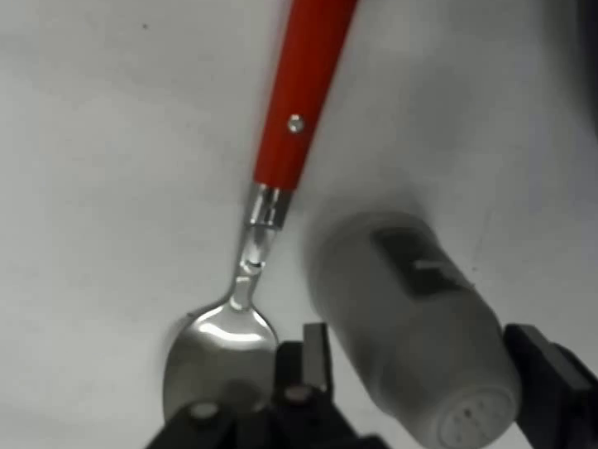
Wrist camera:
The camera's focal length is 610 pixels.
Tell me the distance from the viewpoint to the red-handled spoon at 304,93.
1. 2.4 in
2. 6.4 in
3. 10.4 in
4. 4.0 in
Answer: 2.
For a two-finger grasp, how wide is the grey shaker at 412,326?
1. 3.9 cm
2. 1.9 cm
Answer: 1.
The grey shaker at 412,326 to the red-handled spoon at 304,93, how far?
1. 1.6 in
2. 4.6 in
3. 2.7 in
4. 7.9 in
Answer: 3.
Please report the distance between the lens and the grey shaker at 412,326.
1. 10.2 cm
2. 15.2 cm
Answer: 2.
